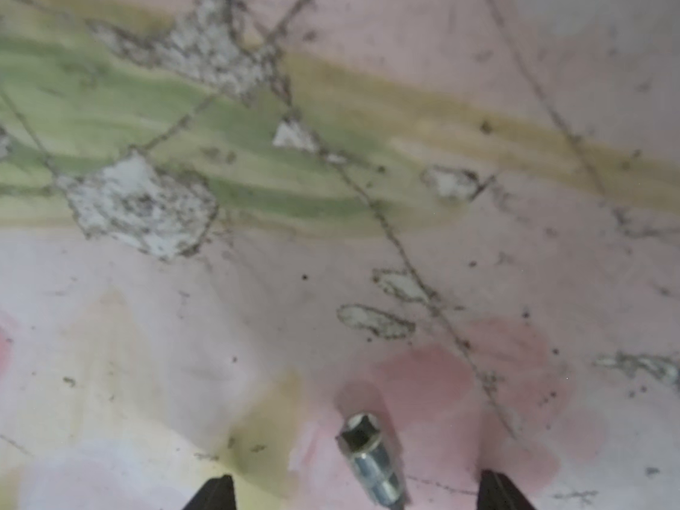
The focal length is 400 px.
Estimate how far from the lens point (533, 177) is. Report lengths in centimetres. The depth is 6.8 cm.
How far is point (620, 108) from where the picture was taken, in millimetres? It's about 63 mm away.
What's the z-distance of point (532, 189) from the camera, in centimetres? The depth is 6.9 cm.
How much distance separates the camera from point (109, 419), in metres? Roughly 0.100 m.
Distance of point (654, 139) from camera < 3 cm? No
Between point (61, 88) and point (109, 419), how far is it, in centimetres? About 7.1 cm apart.
